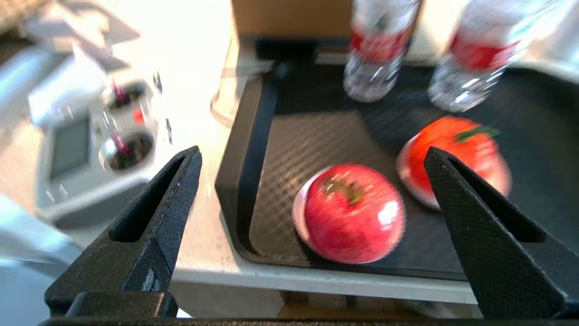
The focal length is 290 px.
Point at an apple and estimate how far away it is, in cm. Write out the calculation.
Location: (354, 215)
Edges: (354, 164), (354, 263)
Size in pixels = 263 − 164 = 99 px
Real size ≈ 8.5 cm
Depth = focal length × real size / size in pixels = 290 × 8.5 / 99 = 24.9 cm
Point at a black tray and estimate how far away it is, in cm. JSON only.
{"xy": [304, 130], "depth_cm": 37.3}
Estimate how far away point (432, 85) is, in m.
0.414
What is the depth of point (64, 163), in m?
0.292
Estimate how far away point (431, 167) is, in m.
0.118
